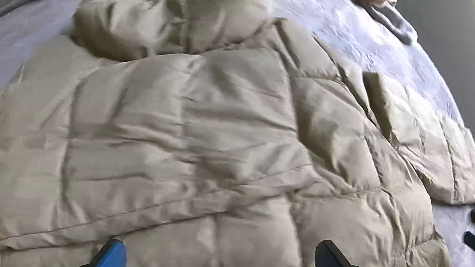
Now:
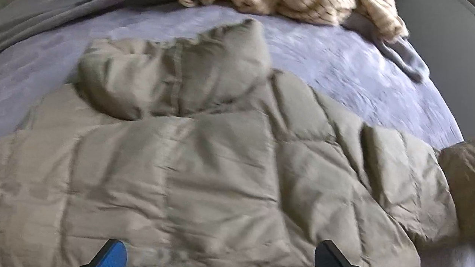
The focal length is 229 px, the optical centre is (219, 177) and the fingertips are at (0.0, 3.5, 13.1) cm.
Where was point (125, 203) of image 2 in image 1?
[139, 136]
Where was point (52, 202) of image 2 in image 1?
[51, 149]
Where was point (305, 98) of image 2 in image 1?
[310, 41]
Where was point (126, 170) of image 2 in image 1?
[137, 103]
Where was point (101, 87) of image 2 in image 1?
[104, 30]
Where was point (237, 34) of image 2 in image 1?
out of view
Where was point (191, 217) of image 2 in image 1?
[215, 145]
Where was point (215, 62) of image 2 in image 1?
[223, 5]
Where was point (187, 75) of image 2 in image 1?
[194, 17]
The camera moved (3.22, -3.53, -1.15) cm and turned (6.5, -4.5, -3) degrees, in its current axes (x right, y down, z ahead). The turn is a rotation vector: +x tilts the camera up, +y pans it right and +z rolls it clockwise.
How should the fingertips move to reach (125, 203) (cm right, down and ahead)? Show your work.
Same point in image 1: (139, 136)
Lens distortion: too large to triangulate
Depth by eye ~ 17.4 cm
Right of the camera ~ -7.6 cm
Down from the camera ~ 2.2 cm
From the fingertips = (right, down, depth) - fingertips = (-7.6, 2.2, 17.4) - (0.0, 3.5, 13.1) = (-7.6, -1.3, 4.3) cm
Between the fingers? no
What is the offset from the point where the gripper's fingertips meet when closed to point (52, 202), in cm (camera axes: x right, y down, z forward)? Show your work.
Same point in image 1: (51, 149)
Lens distortion: too large to triangulate
Depth by eye ~ 17.0 cm
Right of the camera ~ -15.5 cm
Down from the camera ~ 2.3 cm
From the fingertips = (right, down, depth) - fingertips = (-15.5, 2.3, 17.0) - (0.0, 3.5, 13.1) = (-15.5, -1.2, 3.9) cm
Between the fingers? no
